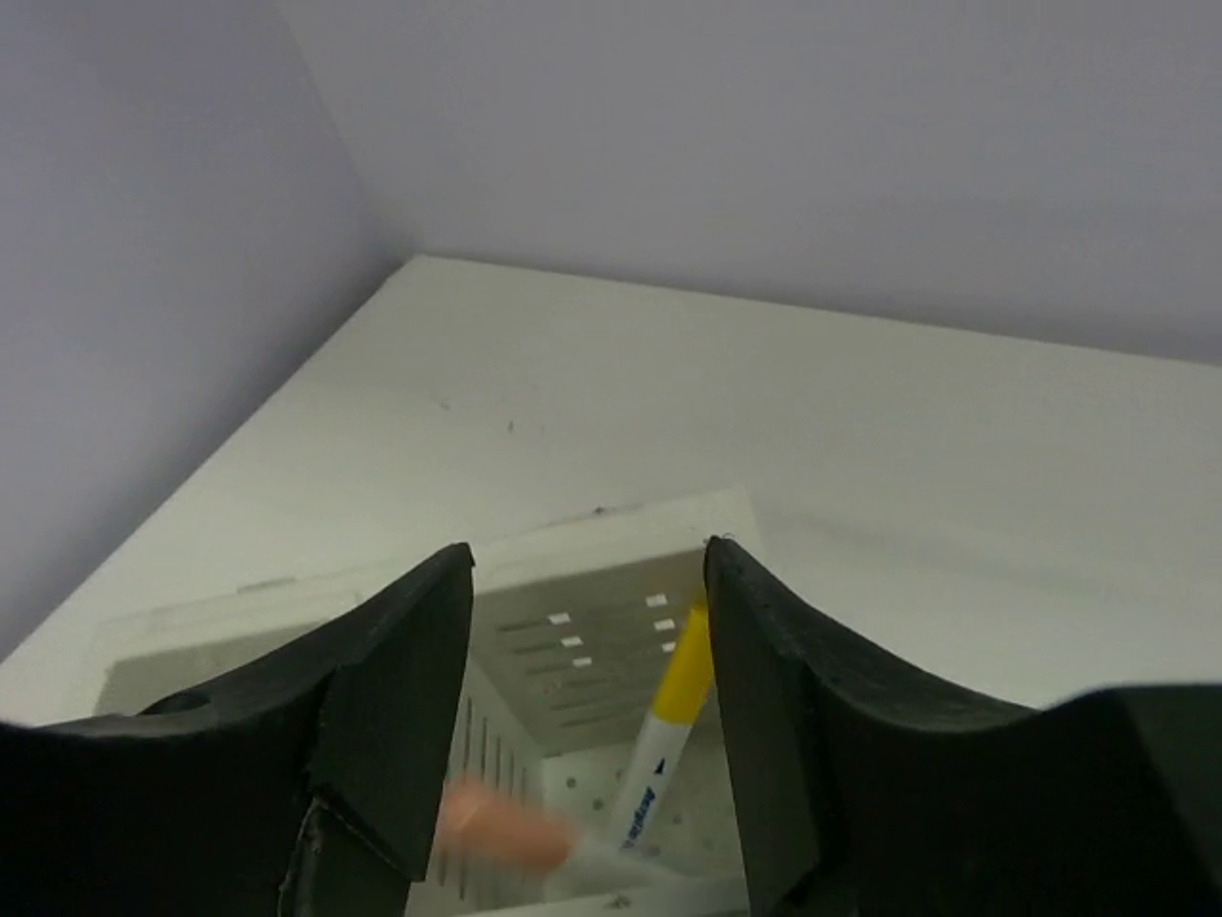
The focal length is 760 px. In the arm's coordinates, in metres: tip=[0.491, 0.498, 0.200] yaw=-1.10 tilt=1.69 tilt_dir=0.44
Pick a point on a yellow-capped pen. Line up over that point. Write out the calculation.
Yellow-capped pen: at (684, 686)
Spot straight below the gripper: (655, 731)
Error right in the picture ≈ 0.009 m
Error up in the picture ≈ 0.006 m
Picture right, in the arm's axes = (cos(yaw), sin(yaw)) = (cos(-1.10), sin(-1.10)) = (0.454, -0.891)
Picture up, in the arm's axes = (-sin(yaw), cos(yaw)) = (0.891, 0.454)
Move = error right × picture right + error up × picture up = 0.009 × (0.454, -0.891) + 0.006 × (0.891, 0.454) = (0.009, -0.005) m
Goal = tip + move = (0.491, 0.498) + (0.009, -0.005) = (0.500, 0.493) m
Length of the move = √(0.009² + (-0.005)²) = 0.010 m
Lined up to begin with (within 0.02 m)? 0.010 < 0.02, so yes
